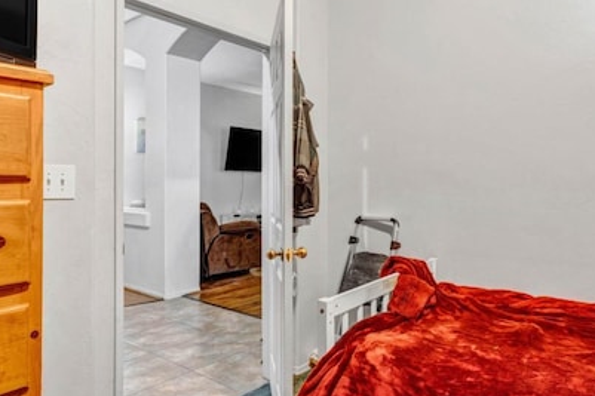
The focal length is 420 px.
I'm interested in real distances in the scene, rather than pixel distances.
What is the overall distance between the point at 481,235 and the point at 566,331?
79cm

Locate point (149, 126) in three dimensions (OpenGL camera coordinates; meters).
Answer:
(-1.62, 0.81, -4.93)

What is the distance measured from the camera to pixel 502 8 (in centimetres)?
214

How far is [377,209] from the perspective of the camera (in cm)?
272

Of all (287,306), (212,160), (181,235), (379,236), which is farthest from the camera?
(212,160)

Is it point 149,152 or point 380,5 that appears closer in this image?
point 380,5

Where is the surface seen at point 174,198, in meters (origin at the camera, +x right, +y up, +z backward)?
(-1.32, 0.01, -4.84)

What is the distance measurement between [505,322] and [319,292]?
4.99 feet

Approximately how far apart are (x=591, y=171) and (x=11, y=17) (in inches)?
97.6

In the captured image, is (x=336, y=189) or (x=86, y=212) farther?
(x=336, y=189)

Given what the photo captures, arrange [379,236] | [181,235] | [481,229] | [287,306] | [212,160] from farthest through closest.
1. [212,160]
2. [181,235]
3. [379,236]
4. [481,229]
5. [287,306]

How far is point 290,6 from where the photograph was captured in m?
1.65

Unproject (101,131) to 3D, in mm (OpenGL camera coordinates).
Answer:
(-836, 296, -1947)

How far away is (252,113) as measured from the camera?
7137mm

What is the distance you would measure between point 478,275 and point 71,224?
6.62 ft

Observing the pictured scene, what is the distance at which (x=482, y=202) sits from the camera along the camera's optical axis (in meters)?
2.25

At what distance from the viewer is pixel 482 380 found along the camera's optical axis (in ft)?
3.88

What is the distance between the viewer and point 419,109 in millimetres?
2495

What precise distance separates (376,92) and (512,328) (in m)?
1.70

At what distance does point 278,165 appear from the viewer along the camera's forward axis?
7.07ft

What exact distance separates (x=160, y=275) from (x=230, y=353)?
73.5 inches

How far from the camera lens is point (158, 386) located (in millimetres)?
2759

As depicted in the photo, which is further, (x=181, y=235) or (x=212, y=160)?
(x=212, y=160)
